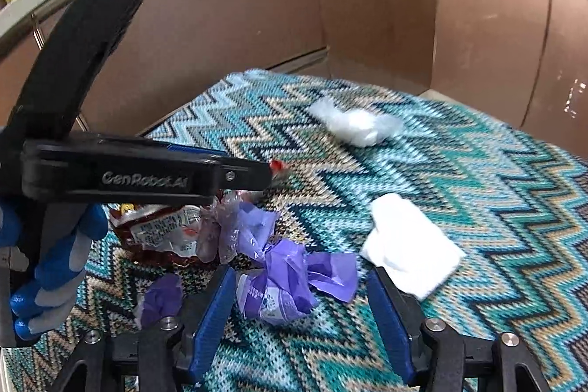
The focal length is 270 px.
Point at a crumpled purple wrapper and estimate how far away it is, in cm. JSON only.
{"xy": [289, 278], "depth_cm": 13.5}
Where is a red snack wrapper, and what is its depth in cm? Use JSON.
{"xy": [161, 231], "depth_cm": 20.1}
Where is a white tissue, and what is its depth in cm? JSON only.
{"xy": [408, 244], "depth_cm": 16.2}
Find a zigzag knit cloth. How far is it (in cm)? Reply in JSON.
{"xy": [491, 208], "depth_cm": 18.5}
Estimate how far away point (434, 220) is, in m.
0.190
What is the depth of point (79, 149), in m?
0.067
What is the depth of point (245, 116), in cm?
32.3
